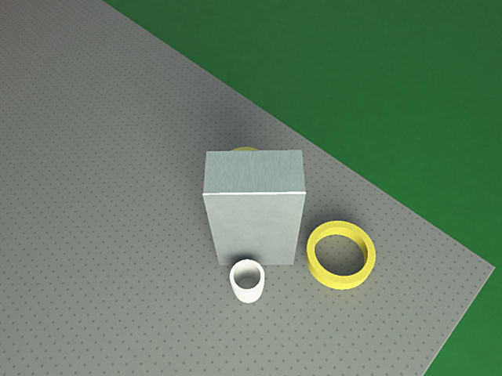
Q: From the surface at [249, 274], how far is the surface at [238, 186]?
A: 7.3 in
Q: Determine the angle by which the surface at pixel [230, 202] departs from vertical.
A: 0 deg
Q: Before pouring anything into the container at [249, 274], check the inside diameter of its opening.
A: 1.4 in
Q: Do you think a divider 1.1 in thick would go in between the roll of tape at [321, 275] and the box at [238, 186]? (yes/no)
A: no
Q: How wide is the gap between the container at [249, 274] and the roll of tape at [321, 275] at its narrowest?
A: 2.8 in
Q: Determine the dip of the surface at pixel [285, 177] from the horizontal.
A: 0 deg
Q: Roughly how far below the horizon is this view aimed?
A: 57 deg
